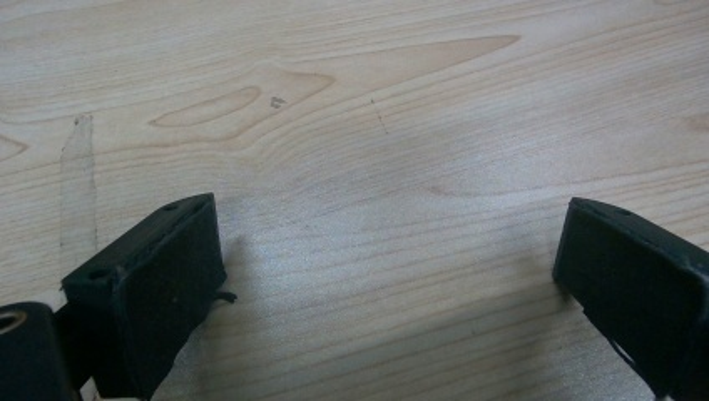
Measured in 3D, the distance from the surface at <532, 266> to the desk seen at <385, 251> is 52 mm.
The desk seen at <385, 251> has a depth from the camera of 129 mm.
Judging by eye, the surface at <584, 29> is 174 mm from the camera.
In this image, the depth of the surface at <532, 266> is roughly 127 mm.
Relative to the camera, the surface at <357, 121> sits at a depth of 152 mm.
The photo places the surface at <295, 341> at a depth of 117 mm.
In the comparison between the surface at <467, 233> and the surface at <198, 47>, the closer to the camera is the surface at <467, 233>.
